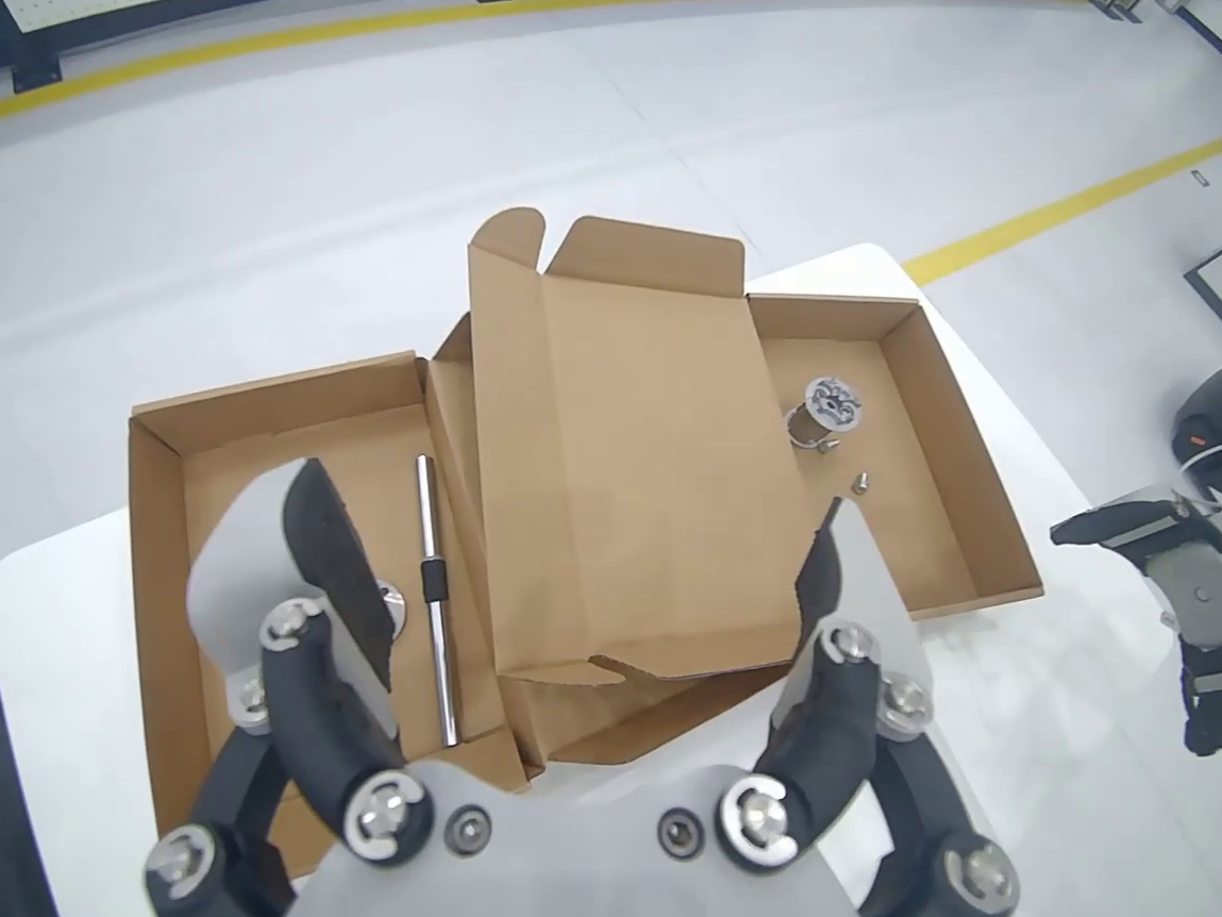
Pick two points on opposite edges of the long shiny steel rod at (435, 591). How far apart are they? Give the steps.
Real size ≈ 23.2 cm
Endpoints: (425, 455), (447, 747)
Size in the image = √((447 - 425)² + (747 - 455)²) = 293 px
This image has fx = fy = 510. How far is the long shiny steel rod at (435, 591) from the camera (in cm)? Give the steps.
Depth = focal length × real size / size in the image = 510 × 23.2 / 293 = 40.4 cm
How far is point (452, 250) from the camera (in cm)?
122.3
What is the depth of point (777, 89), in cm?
169.0
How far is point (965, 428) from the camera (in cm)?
48.2
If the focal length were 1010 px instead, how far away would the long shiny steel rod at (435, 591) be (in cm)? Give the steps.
Depth = focal length × real size / size in the image = 1010 × 23.2 / 293 = 80.0 cm
